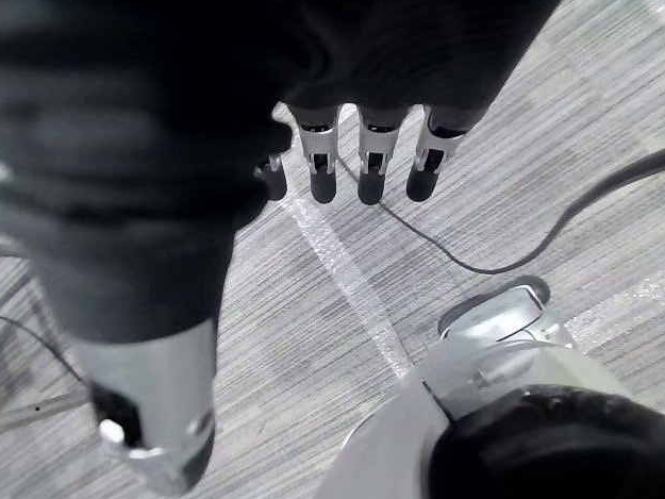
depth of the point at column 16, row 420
62.2 cm.
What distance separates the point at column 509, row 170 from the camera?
58.5 cm.
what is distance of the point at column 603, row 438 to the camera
12.5 cm.
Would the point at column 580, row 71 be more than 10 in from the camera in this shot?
Yes.
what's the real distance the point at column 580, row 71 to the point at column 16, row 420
125.8 cm.
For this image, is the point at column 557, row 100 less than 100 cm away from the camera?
Yes.
